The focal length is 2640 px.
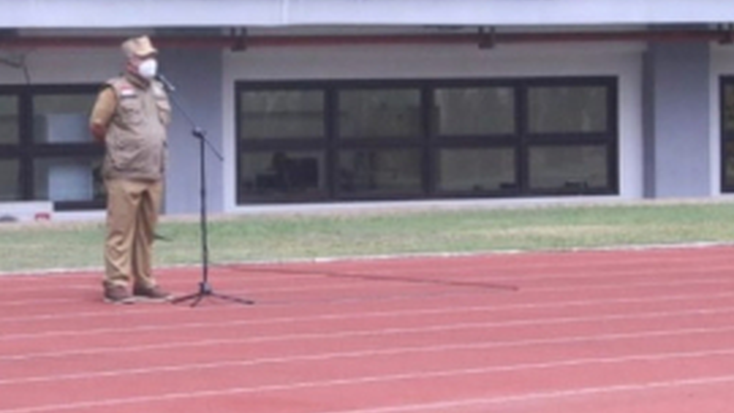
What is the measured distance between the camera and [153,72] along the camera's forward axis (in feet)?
57.5

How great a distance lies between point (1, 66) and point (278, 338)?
12484mm

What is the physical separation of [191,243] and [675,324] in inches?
288

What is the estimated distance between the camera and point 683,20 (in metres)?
28.4

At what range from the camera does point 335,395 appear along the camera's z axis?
13182 mm

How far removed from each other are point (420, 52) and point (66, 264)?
9.34 meters

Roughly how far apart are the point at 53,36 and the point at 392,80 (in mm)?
4114

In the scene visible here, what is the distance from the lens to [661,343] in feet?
50.8

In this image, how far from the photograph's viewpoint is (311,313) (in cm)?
1694

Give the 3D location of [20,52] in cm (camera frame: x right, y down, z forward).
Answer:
(-361, -161, 2737)

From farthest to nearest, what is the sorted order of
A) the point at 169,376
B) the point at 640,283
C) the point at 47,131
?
the point at 47,131, the point at 640,283, the point at 169,376

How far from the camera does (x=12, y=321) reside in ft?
54.4

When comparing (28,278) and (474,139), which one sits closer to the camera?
(28,278)

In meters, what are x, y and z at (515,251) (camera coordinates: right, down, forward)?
(1.21, 0.37, 21.80)

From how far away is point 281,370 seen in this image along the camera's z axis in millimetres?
14123

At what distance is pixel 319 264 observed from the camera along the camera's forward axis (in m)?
20.6

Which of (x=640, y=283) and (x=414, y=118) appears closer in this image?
(x=640, y=283)

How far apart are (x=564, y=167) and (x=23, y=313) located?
45.4 feet

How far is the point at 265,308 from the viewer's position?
17.2 m

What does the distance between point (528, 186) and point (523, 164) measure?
0.83 feet

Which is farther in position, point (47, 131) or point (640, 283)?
point (47, 131)

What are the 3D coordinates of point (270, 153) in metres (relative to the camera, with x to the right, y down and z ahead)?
(-1.05, -0.58, 28.64)

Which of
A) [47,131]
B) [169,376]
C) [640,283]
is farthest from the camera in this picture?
[47,131]
